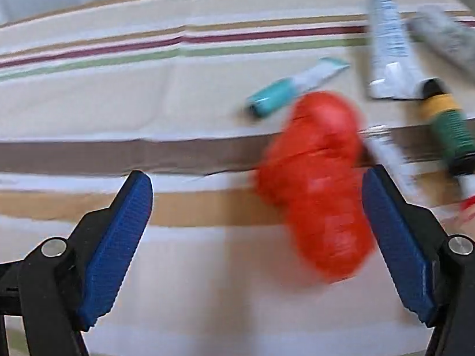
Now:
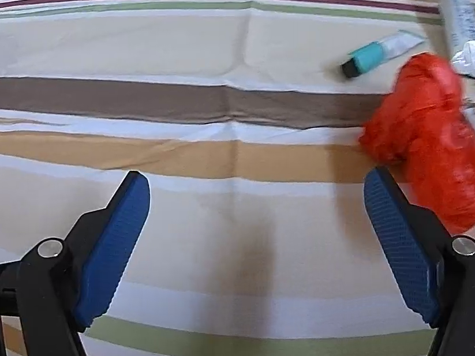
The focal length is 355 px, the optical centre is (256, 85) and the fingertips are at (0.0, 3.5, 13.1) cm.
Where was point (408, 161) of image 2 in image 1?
[285, 208]
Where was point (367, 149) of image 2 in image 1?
[260, 192]
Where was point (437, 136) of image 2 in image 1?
[306, 183]
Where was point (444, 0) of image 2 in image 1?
[371, 18]
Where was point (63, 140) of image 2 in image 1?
[15, 196]
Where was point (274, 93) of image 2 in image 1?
[183, 142]
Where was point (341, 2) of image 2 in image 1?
[267, 35]
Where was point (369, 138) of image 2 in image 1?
[260, 182]
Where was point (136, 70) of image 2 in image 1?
[70, 130]
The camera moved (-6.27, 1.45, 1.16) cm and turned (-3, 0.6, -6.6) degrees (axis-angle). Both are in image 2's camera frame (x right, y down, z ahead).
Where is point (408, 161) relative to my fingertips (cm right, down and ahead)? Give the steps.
Match in image 1: (285, 208)
Lens distortion: too large to triangulate
Depth by eye ≈ 14.7 cm
Right of the camera ≈ 6.9 cm
Down from the camera ≈ 3.5 cm
Offset = (right, down, depth) − fingertips = (6.9, 3.5, 14.7) − (0.0, 3.5, 13.1) = (6.9, 0.0, 1.6) cm
If I closed now, would that point be between the fingertips? no
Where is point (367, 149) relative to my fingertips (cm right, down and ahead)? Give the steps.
Match in image 1: (260, 192)
Lens distortion: small
Corrected for the turn = (260, 192) rotated by (3, -0.6, 6.6) degrees = (245, 172)
Disparity in x = 245 − 367 = -122 px
Pixels from centre = 245 − 256 = -11 px
Depth = (focal length × move right − pixels from centre × move ahead) / disparity = (355 × (-6.27) − (-11) × 1.16) / (-122) = (-2225.85 − (-12.76)) / (-122) = -2213.09 / (-122) = 18.1 cm
Right of the camera ≈ 6.0 cm
Down from the camera ≈ 3.4 cm
Offset = (right, down, depth) − fingertips = (6.0, 3.4, 18.1) − (0.0, 3.5, 13.1) = (6.0, -0.1, 5.0) cm
If I closed now, would that point be between the fingertips? no
